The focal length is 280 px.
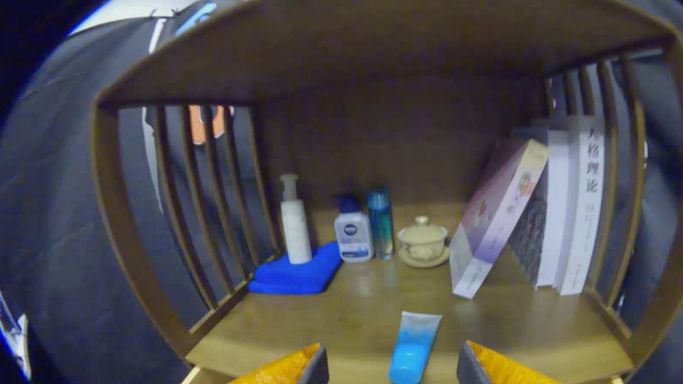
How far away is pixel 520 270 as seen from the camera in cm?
33.7

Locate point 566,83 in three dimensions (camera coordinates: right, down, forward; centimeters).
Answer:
(29.4, -20.1, 26.6)

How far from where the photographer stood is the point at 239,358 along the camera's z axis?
0.823 ft

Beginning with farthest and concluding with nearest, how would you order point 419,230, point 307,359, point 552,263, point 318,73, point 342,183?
point 342,183 > point 419,230 > point 318,73 > point 552,263 > point 307,359

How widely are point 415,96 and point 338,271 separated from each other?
36.0cm

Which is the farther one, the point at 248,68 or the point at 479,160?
the point at 479,160

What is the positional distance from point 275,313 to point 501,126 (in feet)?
1.573

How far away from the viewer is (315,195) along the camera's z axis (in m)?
0.512

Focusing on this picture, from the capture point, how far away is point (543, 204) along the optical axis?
0.924ft

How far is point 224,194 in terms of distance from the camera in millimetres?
410

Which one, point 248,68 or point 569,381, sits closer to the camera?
point 569,381

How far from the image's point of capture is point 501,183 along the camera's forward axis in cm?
30.3

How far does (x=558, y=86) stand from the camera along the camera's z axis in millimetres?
307

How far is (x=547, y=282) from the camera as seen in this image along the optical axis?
273 mm

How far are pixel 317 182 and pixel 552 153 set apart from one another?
1.249 ft

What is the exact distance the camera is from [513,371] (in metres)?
0.079

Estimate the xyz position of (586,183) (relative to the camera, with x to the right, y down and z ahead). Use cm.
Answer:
(27.5, -2.7, 22.9)

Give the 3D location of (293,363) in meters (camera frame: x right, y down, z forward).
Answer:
(-0.029, 0.093, 0.110)

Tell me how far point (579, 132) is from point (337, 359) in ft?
1.295

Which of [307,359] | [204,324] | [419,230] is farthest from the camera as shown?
[419,230]

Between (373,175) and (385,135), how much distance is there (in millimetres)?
81

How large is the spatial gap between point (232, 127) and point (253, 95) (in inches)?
2.74

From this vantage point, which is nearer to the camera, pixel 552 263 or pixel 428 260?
pixel 552 263
